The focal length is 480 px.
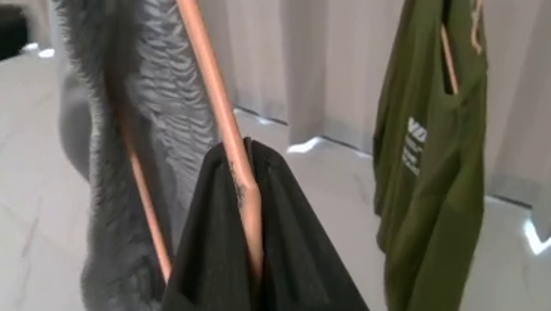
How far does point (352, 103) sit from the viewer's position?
5.599 feet

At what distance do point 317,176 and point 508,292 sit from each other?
2.185 ft

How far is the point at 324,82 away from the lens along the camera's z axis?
172.1 cm

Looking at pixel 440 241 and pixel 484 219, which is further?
pixel 484 219

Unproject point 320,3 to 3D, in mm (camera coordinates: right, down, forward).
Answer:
(130, -463, 1517)

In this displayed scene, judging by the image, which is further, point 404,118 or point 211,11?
point 211,11

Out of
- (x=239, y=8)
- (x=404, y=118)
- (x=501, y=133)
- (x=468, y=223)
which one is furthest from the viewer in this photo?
(x=239, y=8)

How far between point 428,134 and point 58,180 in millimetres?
1553

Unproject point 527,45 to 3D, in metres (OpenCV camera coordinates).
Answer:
(0.606, -0.267, 1.273)

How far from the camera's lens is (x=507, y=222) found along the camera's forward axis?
1.534 meters

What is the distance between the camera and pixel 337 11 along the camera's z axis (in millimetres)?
1511

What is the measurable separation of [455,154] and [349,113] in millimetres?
1270

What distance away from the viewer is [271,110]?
1955 mm

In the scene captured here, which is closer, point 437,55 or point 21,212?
point 437,55

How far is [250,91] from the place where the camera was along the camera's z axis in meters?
1.957

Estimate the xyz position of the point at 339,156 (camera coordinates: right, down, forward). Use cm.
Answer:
(22.3, 0.6, 179.9)

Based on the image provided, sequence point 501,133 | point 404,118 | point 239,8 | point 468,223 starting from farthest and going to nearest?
point 239,8, point 501,133, point 404,118, point 468,223

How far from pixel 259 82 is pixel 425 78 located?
4.313ft

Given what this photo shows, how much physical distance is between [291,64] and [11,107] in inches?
55.92

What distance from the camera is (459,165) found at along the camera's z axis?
48.7cm

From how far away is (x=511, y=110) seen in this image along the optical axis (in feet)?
4.618

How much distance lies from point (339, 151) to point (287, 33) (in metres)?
0.501

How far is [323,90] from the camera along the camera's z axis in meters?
1.740
